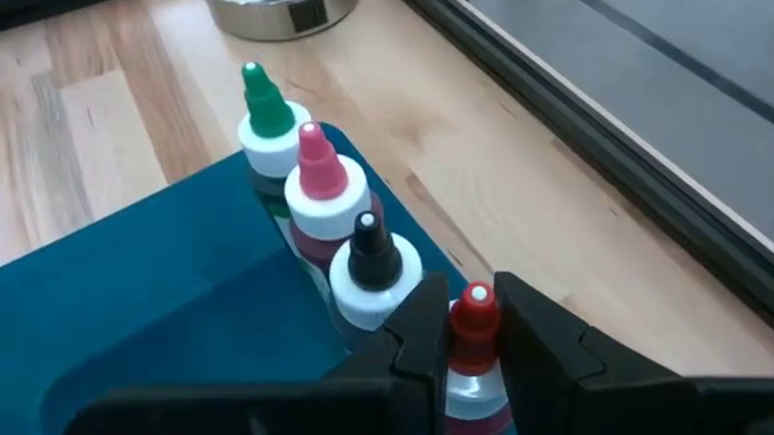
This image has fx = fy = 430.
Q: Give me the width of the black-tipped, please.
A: 1.2 centimetres
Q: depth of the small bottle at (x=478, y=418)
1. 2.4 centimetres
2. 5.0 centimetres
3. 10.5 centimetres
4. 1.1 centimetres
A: 3. 10.5 centimetres
